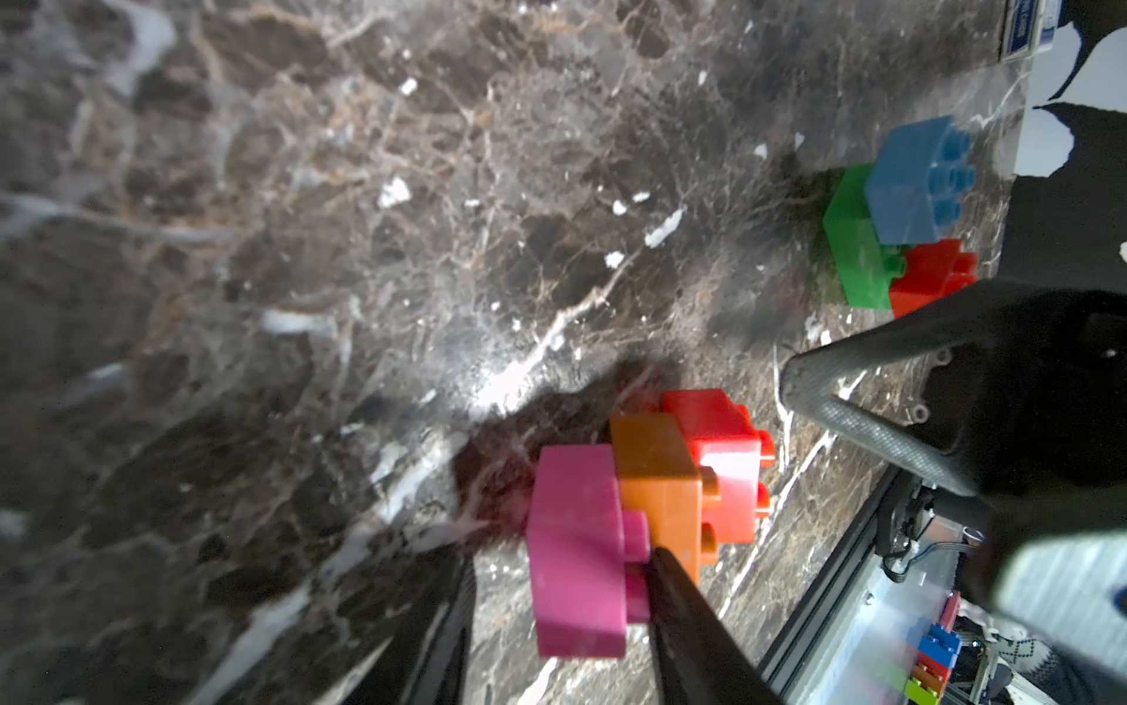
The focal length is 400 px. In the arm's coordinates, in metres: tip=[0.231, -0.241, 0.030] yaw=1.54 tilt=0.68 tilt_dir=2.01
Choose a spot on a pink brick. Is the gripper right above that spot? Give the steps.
Pink brick: at (577, 549)
Going straight down, the gripper lands at: (553, 565)
Gap right in the picture ≈ -0.004 m
Gap up in the picture ≈ 0.014 m
Picture right, in the arm's axes = (cos(yaw), sin(yaw)) = (cos(1.54), sin(1.54)) = (0.031, 1.000)
Picture up, in the arm's axes = (-sin(yaw), cos(yaw)) = (-1.000, 0.031)
Move = gap right * picture right + gap up * picture up = -0.004 * (0.031, 1.000) + 0.014 * (-1.000, 0.031) = (-0.014, -0.004) m
Target = tip + move = (0.231, -0.241) + (-0.014, -0.004) = (0.217, -0.245) m
Distance to move = sqrt((-0.014)^2 + (-0.004)^2) = 0.015 m
Lined up (within 0.02 m)? 0.015 < 0.02, so yes
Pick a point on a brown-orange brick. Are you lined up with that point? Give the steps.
Brown-orange brick: at (655, 476)
Going straight down, the gripper lands at: (553, 565)
Gap right in the picture ≈ 0.019 m
Gap up in the picture ≈ 0.022 m
Picture right, in the arm's axes = (cos(yaw), sin(yaw)) = (cos(1.54), sin(1.54)) = (0.031, 1.000)
Picture up, in the arm's axes = (-sin(yaw), cos(yaw)) = (-1.000, 0.031)
Move = gap right * picture right + gap up * picture up = 0.019 * (0.031, 1.000) + 0.022 * (-1.000, 0.031) = (-0.021, 0.020) m
Target = tip + move = (0.231, -0.241) + (-0.021, 0.020) = (0.210, -0.221) m
Distance to move = sqrt((-0.021)^2 + 0.020^2) = 0.029 m
Lined up (within 0.02 m)? 0.029 >= 0.02, so no
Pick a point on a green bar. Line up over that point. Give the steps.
Green bar: at (853, 256)
Going straight down, the gripper lands at: (553, 565)
Gap right in the picture ≈ 0.181 m
Gap up in the picture ≈ 0.072 m
Picture right, in the arm's axes = (cos(yaw), sin(yaw)) = (cos(1.54), sin(1.54)) = (0.031, 1.000)
Picture up, in the arm's axes = (-sin(yaw), cos(yaw)) = (-1.000, 0.031)
Move = gap right * picture right + gap up * picture up = 0.181 * (0.031, 1.000) + 0.072 * (-1.000, 0.031) = (-0.066, 0.183) m
Target = tip + move = (0.231, -0.241) + (-0.066, 0.183) = (0.165, -0.058) m
Distance to move = sqrt((-0.066)^2 + 0.183^2) = 0.195 m
Lined up before the move (within 0.02 m)? 0.195 >= 0.02, so no
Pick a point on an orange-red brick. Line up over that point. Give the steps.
Orange-red brick: at (719, 450)
Going straight down, the gripper lands at: (553, 565)
Gap right in the picture ≈ 0.044 m
Gap up in the picture ≈ 0.021 m
Picture right, in the arm's axes = (cos(yaw), sin(yaw)) = (cos(1.54), sin(1.54)) = (0.031, 1.000)
Picture up, in the arm's axes = (-sin(yaw), cos(yaw)) = (-1.000, 0.031)
Move = gap right * picture right + gap up * picture up = 0.044 * (0.031, 1.000) + 0.021 * (-1.000, 0.031) = (-0.020, 0.045) m
Target = tip + move = (0.231, -0.241) + (-0.020, 0.045) = (0.211, -0.196) m
Distance to move = sqrt((-0.020)^2 + 0.045^2) = 0.049 m
Lined up before the move (within 0.02 m)? 0.049 >= 0.02, so no
